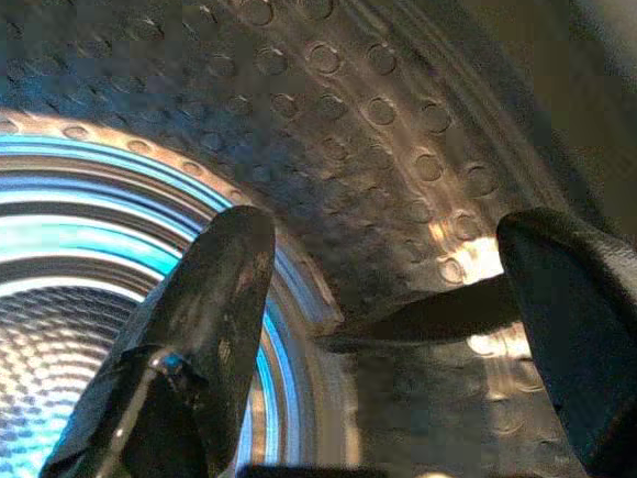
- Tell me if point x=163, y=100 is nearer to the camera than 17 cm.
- no
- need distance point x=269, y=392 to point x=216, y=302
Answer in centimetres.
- 46.7 cm or so.
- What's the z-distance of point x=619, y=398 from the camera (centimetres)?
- Roughly 6.2 cm.
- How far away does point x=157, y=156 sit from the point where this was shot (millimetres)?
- Around 448 mm.
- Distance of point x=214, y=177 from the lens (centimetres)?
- Somewhere near 45.5 cm.
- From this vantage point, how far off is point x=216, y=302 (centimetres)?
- Roughly 6.4 cm from the viewpoint.
